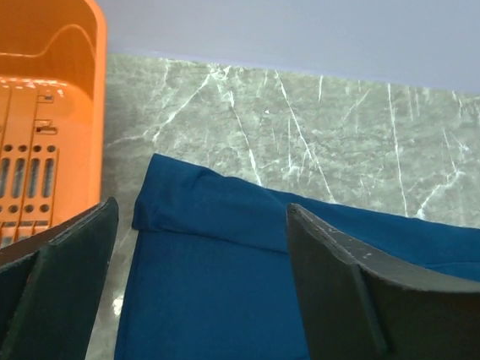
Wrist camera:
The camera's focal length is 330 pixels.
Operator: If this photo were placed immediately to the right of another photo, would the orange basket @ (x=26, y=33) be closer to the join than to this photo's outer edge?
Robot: yes
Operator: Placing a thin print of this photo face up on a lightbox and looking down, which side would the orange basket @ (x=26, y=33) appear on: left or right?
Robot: left
